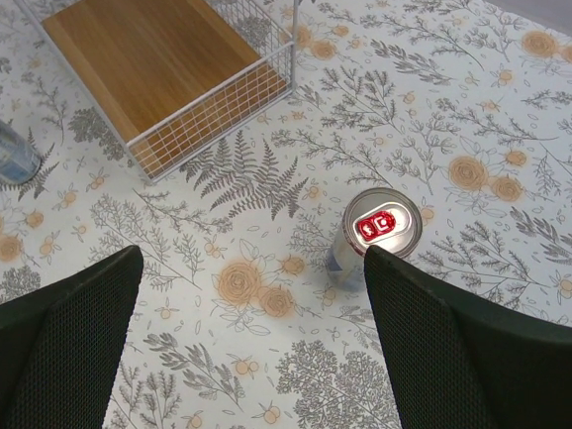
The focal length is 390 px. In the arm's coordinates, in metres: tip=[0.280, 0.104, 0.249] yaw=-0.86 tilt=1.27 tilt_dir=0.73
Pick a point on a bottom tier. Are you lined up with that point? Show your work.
Bottom tier: pixel (161, 55)
Going straight down, the gripper lands at: (271, 321)
Error right in the picture ≈ -0.130 m
Error up in the picture ≈ 0.312 m
Picture right, in the arm's axes = (cos(yaw), sin(yaw)) = (cos(-0.86), sin(-0.86)) = (0.652, -0.758)
Picture up, in the arm's axes = (-sin(yaw), cos(yaw)) = (0.758, 0.652)
Move = error right · picture right + error up · picture up = -0.130 · (0.652, -0.758) + 0.312 · (0.758, 0.652) = (0.152, 0.302) m
Target = tip + move = (0.280, 0.104) + (0.152, 0.302) = (0.432, 0.406) m
Length of the move = √(0.152² + 0.302²) = 0.338 m
Lined up (within 0.02 m)? 0.338 ≥ 0.02, so no
